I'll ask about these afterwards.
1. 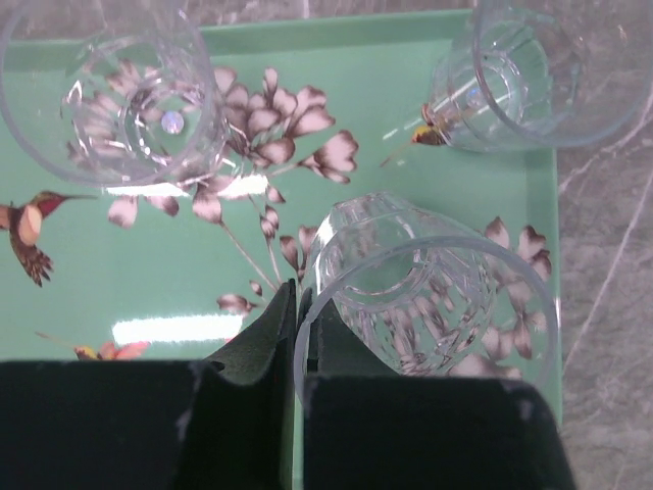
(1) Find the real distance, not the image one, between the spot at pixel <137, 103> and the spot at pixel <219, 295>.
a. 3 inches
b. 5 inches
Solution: b
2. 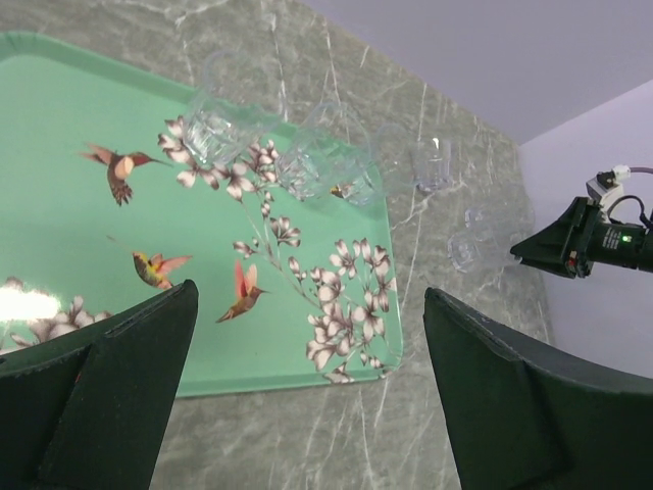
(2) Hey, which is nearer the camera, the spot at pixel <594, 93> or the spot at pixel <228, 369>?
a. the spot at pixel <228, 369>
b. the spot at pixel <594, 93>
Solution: a
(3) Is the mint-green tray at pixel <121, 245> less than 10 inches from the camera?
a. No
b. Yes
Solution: a
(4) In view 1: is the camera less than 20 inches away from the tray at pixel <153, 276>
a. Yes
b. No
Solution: a
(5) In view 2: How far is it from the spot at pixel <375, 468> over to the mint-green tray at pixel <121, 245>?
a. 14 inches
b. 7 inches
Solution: a
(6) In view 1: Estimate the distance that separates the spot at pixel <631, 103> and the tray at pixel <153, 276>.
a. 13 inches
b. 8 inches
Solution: a
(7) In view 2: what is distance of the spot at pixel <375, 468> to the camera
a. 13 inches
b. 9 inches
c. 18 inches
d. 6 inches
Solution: c
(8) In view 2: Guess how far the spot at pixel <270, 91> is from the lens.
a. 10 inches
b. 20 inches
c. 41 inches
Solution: b
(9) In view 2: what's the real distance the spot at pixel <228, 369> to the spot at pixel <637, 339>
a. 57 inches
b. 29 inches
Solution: b
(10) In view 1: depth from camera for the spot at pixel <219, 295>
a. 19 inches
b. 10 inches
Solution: b
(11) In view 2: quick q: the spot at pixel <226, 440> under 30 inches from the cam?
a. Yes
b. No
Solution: a
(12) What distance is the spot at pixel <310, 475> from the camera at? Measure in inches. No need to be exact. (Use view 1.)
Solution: 1 inch
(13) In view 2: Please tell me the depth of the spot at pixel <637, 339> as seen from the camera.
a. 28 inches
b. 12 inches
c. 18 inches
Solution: a
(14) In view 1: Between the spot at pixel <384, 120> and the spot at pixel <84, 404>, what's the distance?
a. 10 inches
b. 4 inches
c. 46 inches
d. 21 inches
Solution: a
